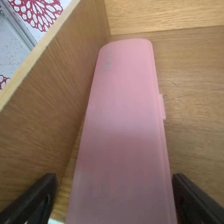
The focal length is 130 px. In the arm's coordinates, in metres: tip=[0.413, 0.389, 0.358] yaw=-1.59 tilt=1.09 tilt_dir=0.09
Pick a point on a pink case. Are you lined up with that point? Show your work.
Pink case: pixel (122, 116)
Spot straight below the gripper: (117, 184)
Gap right in the image: about 0.009 m
Gap up in the image: about 0.048 m
Image right, in the arm's axes = (cos(yaw), sin(yaw)) = (cos(-1.59), sin(-1.59)) = (-0.019, -1.000)
Image up, in the arm's axes = (-sin(yaw), cos(yaw)) = (1.000, -0.019)
Move = gap right * image right + gap up * image up = 0.009 * (-0.019, -1.000) + 0.048 * (1.000, -0.019) = (0.048, -0.010) m
New position = tip + move = (0.413, 0.389) + (0.048, -0.010) = (0.461, 0.379) m
Length of the move = sqrt(0.048^2 + (-0.010)^2) = 0.049 m
Lined up (within 0.02 m)? 0.049 >= 0.02, so no
